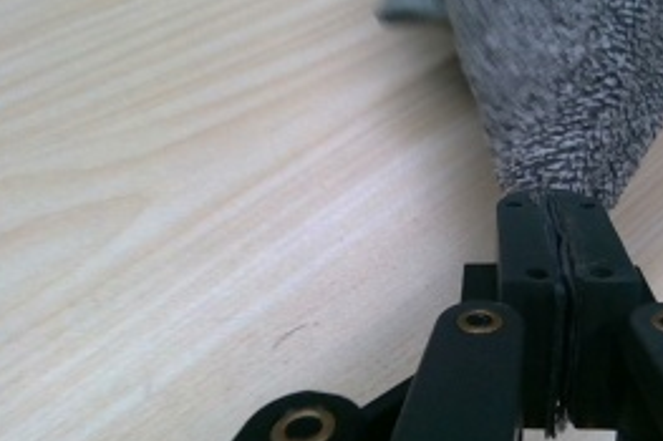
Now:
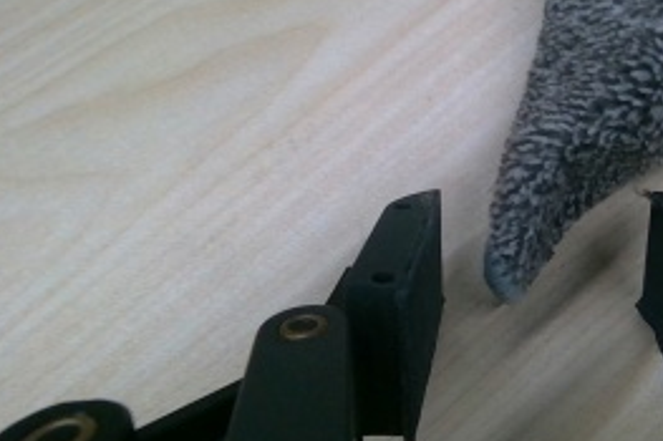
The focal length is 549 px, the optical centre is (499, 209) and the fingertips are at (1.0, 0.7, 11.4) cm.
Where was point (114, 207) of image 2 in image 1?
out of view
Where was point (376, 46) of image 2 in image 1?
[195, 214]
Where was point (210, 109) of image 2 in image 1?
[19, 270]
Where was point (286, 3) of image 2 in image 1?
[116, 175]
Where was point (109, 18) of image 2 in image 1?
out of view
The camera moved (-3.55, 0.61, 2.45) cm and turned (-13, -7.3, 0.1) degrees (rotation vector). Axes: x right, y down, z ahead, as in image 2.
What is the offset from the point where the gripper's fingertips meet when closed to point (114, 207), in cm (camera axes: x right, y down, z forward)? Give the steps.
In image 1: out of view, so can't triangulate
Estimated depth ≈ 11.9 cm
Right of the camera = (x − centre x) × depth ÷ focal length = (114 − 499) × 11.9 ÷ 549 = -8.3 cm
Down from the camera = (y − centre y) × depth ÷ focal length = (207 − 209) × 11.9 ÷ 549 = 0.0 cm
Offset = (right, down, depth) − fingertips = (-8.3, 0.0, 11.9) − (1.0, 0.7, 11.4) = (-9.3, -0.7, 0.5) cm
Between the fingers? no
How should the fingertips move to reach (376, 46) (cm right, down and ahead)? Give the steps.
In image 1: (195, 214)
Lens distortion: small
Corrected for the turn = (195, 214) rotated by (13, 7.3, -0.1) degrees = (275, 91)
Shift in x = 275 − 376 = -101 px
Pixels from centre = 275 − 499 = -224 px
Depth = (focal length × move right − pixels from centre × move ahead) ÷ shift = (549 × (-3.55) − (-224) × 2.45) ÷ (-101) = (-1948.95 − (-548.8)) ÷ (-101) = -1400.15 ÷ (-101) = 13.9 cm
Right of the camera = (x − centre x) × depth ÷ focal length = (376 − 499) × 13.9 ÷ 549 = -3.1 cm
Down from the camera = (y − centre y) × depth ÷ focal length = (46 − 209) × 13.9 ÷ 549 = -4.1 cm
Offset = (right, down, depth) − fingertips = (-3.1, -4.1, 13.9) − (1.0, 0.7, 11.4) = (-4.1, -4.8, 2.5) cm
Between the fingers? no
